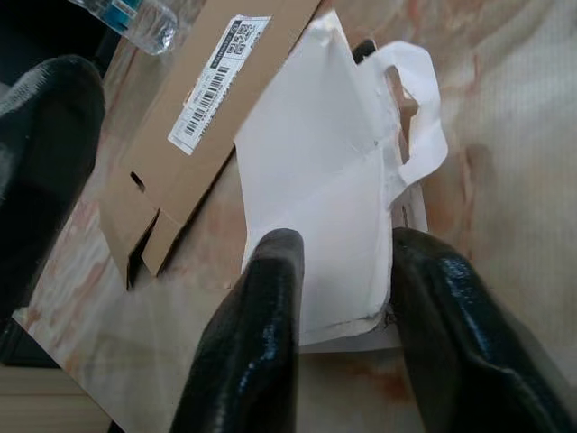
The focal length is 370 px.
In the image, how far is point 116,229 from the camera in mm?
276

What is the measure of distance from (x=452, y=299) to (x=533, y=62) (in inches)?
3.59

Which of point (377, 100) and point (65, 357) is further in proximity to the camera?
point (65, 357)

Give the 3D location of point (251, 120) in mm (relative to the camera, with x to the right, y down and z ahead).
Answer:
(-18, -46, 184)

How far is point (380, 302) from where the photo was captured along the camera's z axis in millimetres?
91

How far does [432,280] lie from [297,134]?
3.71 inches

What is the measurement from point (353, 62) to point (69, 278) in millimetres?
350

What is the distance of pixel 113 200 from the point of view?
11.71 inches

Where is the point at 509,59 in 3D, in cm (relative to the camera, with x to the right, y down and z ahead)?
(7.2, -4.9, 11.8)

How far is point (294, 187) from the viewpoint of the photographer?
15.2cm

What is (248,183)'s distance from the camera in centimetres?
18.9

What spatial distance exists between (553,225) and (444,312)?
0.176 feet

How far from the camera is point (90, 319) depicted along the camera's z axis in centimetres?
29.0

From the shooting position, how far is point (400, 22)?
0.16 meters

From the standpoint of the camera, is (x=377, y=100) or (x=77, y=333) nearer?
(x=377, y=100)

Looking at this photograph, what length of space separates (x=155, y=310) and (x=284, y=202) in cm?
12.1

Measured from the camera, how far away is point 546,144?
0.335 feet

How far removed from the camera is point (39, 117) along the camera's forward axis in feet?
0.32

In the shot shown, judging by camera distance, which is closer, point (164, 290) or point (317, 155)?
point (317, 155)

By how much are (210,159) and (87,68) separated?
0.377ft

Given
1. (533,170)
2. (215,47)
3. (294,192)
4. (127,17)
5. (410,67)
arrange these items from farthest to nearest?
(127,17) > (215,47) > (294,192) > (410,67) > (533,170)

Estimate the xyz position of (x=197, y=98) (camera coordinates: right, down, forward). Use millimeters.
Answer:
(-63, -80, 257)

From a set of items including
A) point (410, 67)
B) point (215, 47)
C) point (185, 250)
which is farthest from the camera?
point (215, 47)
